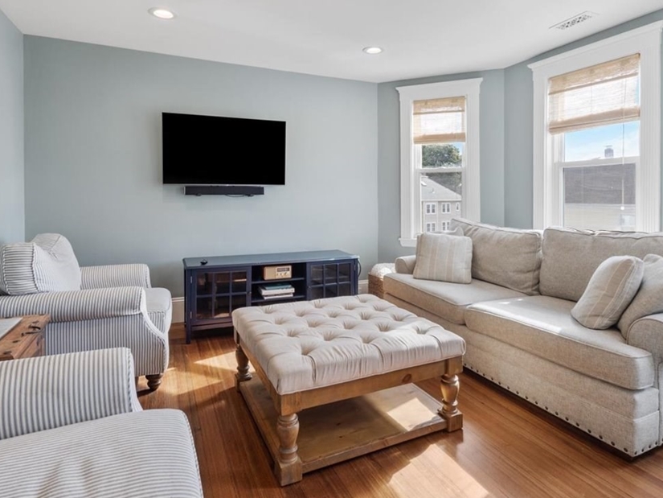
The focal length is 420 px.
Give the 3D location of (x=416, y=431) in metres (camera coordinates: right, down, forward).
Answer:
(0.40, 0.85, 1.95)

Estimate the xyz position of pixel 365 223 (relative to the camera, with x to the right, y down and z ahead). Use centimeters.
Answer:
(37, -28, 451)

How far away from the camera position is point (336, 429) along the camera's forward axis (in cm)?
199

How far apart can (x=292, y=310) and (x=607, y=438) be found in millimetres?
1606

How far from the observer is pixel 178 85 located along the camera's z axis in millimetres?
3649

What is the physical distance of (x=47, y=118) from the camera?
10.8ft

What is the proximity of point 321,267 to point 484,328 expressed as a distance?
5.47 feet

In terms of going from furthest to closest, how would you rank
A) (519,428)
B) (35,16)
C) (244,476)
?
(35,16), (519,428), (244,476)

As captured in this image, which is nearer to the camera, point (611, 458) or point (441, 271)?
point (611, 458)

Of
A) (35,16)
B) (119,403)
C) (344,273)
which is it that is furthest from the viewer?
(344,273)

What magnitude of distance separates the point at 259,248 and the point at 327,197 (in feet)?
2.87

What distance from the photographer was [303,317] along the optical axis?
7.52ft

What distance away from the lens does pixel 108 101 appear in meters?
3.45

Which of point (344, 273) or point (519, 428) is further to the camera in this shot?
point (344, 273)

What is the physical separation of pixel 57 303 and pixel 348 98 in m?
3.26

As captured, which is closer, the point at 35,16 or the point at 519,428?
the point at 519,428

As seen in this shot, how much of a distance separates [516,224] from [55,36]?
417 cm

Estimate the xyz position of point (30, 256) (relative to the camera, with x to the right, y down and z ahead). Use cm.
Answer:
(-148, 4, 210)

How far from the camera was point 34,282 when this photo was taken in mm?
2095

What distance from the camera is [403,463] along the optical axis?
178cm

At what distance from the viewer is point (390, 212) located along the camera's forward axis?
14.8 feet

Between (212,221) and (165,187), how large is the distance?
491 mm

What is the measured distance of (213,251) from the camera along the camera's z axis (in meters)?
3.85
